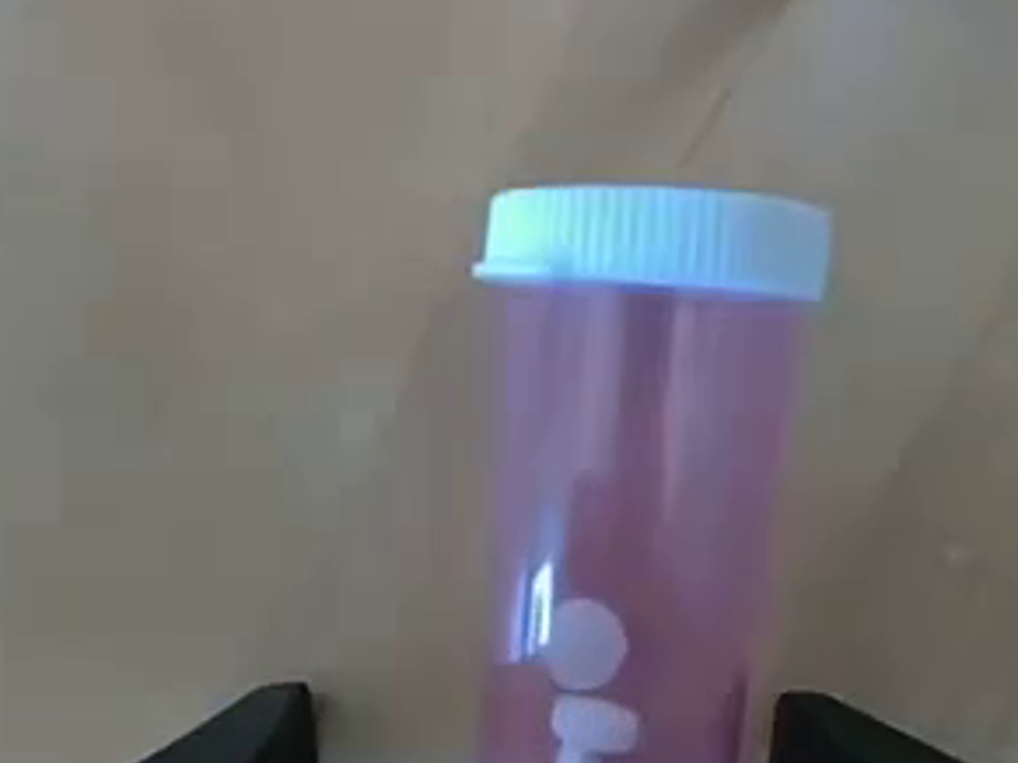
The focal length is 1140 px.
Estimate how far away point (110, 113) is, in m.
0.11
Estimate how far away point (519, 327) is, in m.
0.11
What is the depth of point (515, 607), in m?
0.11
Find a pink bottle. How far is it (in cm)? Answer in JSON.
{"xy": [680, 414], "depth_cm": 10.3}
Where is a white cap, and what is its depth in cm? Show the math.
Position in the image: (634, 236)
Edge pixels: (487, 228), (829, 248)
Size in the image = sqrt((829 - 487)^2 + (248 - 228)^2) = 343 px
Real size ≈ 3.0 cm
Depth = focal length * real size / size in the image = 1140 * 3.0 / 343 = 10.0 cm
